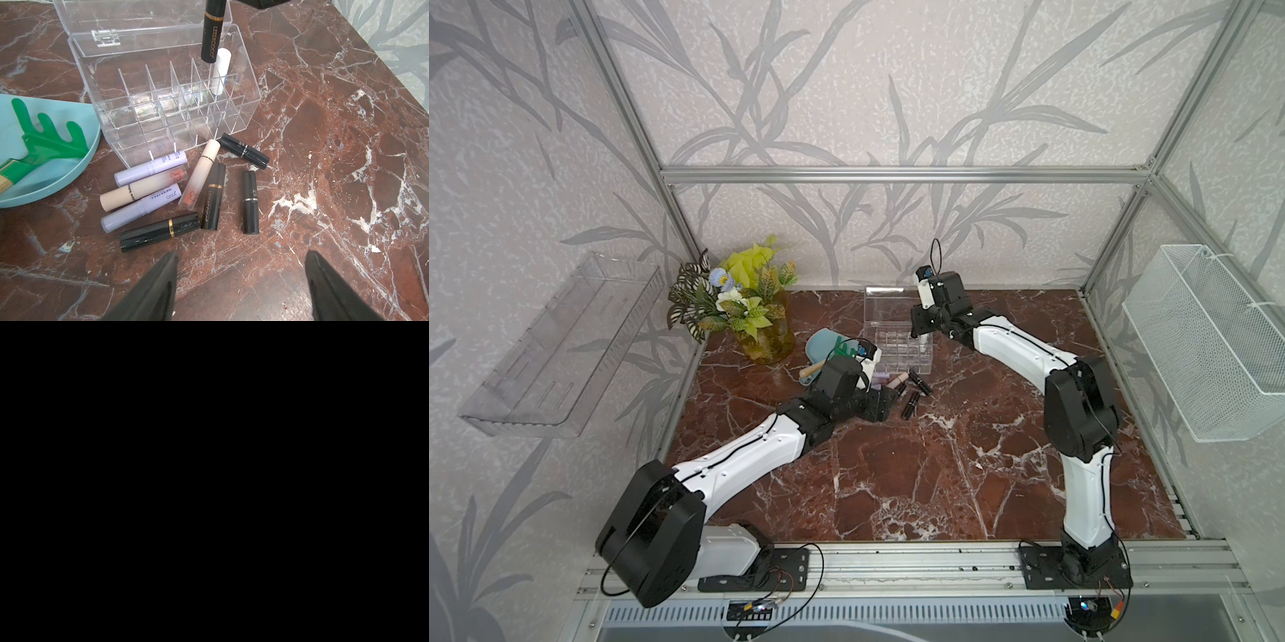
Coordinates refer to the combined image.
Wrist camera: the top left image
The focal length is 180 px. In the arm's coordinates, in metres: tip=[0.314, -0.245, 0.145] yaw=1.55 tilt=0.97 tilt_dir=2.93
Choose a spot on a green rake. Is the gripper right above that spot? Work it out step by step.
Green rake: pixel (45, 143)
Where the gripper would land: (208, 258)
Offset right in the image ≈ -0.190 m
Offset up in the image ≈ 0.107 m
Image right, in the arm's axes = (cos(yaw), sin(yaw)) = (cos(1.55), sin(1.55)) = (0.021, 1.000)
Image up, in the arm's axes = (-sin(yaw), cos(yaw)) = (-1.000, 0.021)
Move = offset right · image right + offset up · image up = -0.190 · (0.021, 1.000) + 0.107 · (-1.000, 0.021) = (-0.111, -0.188) m
Target = tip + move = (0.314, -0.245) + (-0.111, -0.188) = (0.203, -0.433) m
Distance to move = √((-0.111)² + (-0.188)²) = 0.218 m
Lined up (within 0.02 m)? 0.218 ≥ 0.02, so no
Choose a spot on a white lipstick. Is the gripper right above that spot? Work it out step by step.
White lipstick: pixel (220, 72)
Where the gripper would land: (208, 258)
Offset right in the image ≈ -0.007 m (measured parallel to the ground, though from here the point appears right of the landing spot)
Offset up in the image ≈ 0.228 m
Image right, in the arm's axes = (cos(yaw), sin(yaw)) = (cos(1.55), sin(1.55)) = (0.021, 1.000)
Image up, in the arm's axes = (-sin(yaw), cos(yaw)) = (-1.000, 0.021)
Move = offset right · image right + offset up · image up = -0.007 · (0.021, 1.000) + 0.228 · (-1.000, 0.021) = (-0.228, -0.002) m
Target = tip + move = (0.314, -0.245) + (-0.228, -0.002) = (0.086, -0.247) m
Distance to move = √((-0.228)² + (-0.002)²) = 0.228 m
Lined up (within 0.02 m)? 0.228 ≥ 0.02, so no
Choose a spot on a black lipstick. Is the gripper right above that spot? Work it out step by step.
Black lipstick: pixel (212, 26)
Where the gripper would land: (208, 258)
Offset right in the image ≈ -0.027 m (measured parallel to the ground, though from here the point appears right of the landing spot)
Offset up in the image ≈ 0.207 m
Image right, in the arm's axes = (cos(yaw), sin(yaw)) = (cos(1.55), sin(1.55)) = (0.021, 1.000)
Image up, in the arm's axes = (-sin(yaw), cos(yaw)) = (-1.000, 0.021)
Move = offset right · image right + offset up · image up = -0.027 · (0.021, 1.000) + 0.207 · (-1.000, 0.021) = (-0.208, -0.023) m
Target = tip + move = (0.314, -0.245) + (-0.208, -0.023) = (0.106, -0.268) m
Distance to move = √((-0.208)² + (-0.023)²) = 0.209 m
Lined up (within 0.02 m)? 0.209 ≥ 0.02, so no
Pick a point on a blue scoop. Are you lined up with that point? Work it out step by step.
Blue scoop: pixel (60, 179)
Where the gripper would land: (208, 258)
Offset right in the image ≈ -0.155 m
Offset up in the image ≈ 0.066 m
Image right, in the arm's axes = (cos(yaw), sin(yaw)) = (cos(1.55), sin(1.55)) = (0.021, 1.000)
Image up, in the arm's axes = (-sin(yaw), cos(yaw)) = (-1.000, 0.021)
Move = offset right · image right + offset up · image up = -0.155 · (0.021, 1.000) + 0.066 · (-1.000, 0.021) = (-0.069, -0.154) m
Target = tip + move = (0.314, -0.245) + (-0.069, -0.154) = (0.245, -0.399) m
Distance to move = √((-0.069)² + (-0.154)²) = 0.169 m
Lined up (within 0.02 m)? 0.169 ≥ 0.02, so no
